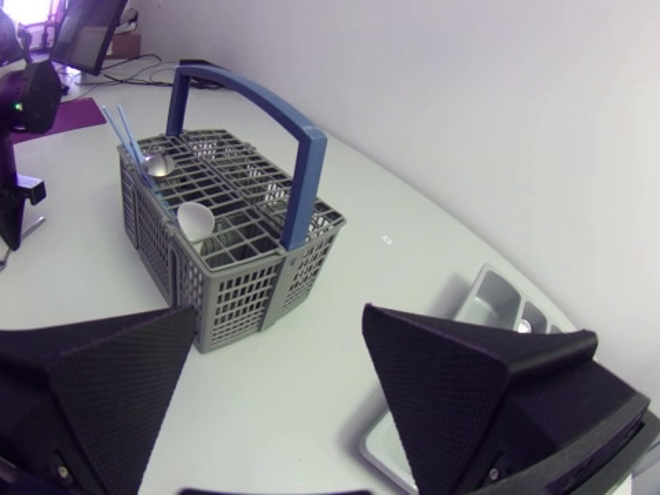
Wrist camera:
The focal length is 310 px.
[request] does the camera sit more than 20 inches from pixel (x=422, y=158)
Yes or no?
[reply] Yes
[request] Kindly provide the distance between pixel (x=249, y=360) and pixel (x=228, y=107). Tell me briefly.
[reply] The distance from pixel (x=249, y=360) to pixel (x=228, y=107) is 75.9 centimeters.
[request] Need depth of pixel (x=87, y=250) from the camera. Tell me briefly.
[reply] The range from the camera to pixel (x=87, y=250) is 29.0 centimeters.
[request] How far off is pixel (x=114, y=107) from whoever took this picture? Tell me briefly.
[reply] From where the picture was taken, pixel (x=114, y=107) is about 60.8 centimeters away.
